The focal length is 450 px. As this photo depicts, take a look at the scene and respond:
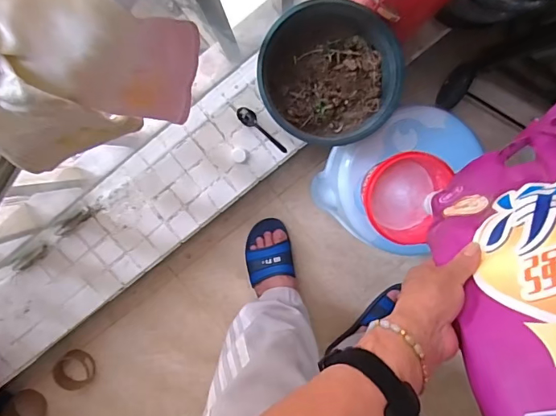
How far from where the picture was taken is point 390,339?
13.85 inches

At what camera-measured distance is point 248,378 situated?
562 mm

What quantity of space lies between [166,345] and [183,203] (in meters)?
0.404

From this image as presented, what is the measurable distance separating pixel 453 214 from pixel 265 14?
1.548 ft

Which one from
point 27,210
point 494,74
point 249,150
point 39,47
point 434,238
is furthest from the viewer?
point 494,74

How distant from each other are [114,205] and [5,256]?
21.4 centimetres

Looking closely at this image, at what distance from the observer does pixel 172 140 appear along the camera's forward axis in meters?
0.917

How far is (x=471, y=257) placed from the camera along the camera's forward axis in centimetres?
44.7

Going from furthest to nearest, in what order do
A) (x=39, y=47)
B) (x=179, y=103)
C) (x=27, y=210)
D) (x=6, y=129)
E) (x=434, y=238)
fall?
(x=27, y=210)
(x=434, y=238)
(x=179, y=103)
(x=6, y=129)
(x=39, y=47)

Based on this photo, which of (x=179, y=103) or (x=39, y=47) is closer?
(x=39, y=47)

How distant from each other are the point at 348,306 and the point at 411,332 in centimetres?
79.8

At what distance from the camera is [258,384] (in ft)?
1.861

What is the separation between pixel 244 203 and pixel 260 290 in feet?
0.674

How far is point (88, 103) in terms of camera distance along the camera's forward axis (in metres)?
0.294

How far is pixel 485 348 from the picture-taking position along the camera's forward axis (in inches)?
15.18

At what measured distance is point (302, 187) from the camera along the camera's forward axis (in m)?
1.063

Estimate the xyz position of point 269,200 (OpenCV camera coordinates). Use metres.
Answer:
(-0.021, -0.017, 1.072)

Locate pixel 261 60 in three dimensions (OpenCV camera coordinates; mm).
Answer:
(-26, -228, 700)

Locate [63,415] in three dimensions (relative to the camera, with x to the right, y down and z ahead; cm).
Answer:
(-53.5, 51.7, 112.7)

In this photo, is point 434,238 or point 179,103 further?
point 434,238

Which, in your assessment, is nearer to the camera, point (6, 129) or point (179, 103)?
point (6, 129)

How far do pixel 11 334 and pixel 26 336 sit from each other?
28 millimetres

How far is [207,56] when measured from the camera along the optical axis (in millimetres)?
842
